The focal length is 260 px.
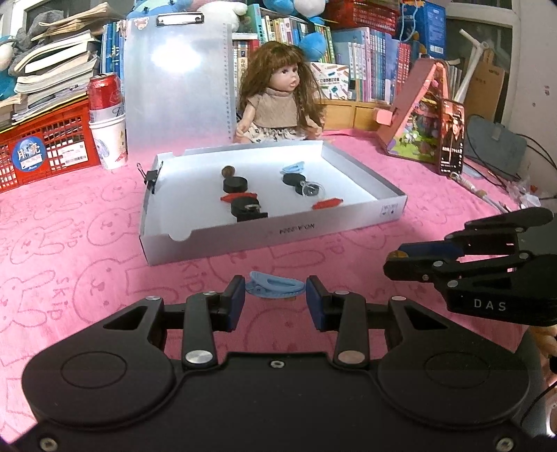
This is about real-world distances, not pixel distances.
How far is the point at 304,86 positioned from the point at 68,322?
555 mm

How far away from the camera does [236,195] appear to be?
0.317 meters

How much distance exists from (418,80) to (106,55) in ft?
2.163

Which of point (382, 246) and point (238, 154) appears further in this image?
point (238, 154)

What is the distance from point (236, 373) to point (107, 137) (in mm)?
481

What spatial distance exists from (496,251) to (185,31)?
1.941 ft

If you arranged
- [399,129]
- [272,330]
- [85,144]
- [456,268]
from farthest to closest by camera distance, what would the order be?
[399,129] > [85,144] > [272,330] > [456,268]

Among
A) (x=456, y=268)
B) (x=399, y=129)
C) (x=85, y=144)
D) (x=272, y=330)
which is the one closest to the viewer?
(x=456, y=268)

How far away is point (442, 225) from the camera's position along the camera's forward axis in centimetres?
30.9

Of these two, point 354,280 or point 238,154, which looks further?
point 238,154

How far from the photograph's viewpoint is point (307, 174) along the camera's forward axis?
40.2 cm

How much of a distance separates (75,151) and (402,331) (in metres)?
0.597

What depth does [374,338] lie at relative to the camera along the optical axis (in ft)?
0.552

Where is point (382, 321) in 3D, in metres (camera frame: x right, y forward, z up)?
(0.041, 0.089, -0.040)

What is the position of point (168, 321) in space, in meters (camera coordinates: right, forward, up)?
(-0.042, 0.088, -0.039)

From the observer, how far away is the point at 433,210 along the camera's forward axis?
34.3 cm

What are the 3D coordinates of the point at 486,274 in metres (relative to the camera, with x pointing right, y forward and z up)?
(0.125, 0.115, -0.033)

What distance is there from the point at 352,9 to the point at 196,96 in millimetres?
508

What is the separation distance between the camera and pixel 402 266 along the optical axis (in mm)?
177

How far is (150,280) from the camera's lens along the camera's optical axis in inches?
8.11

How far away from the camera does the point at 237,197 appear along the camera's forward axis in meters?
0.311

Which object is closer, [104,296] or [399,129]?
[104,296]

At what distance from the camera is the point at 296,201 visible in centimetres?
33.1
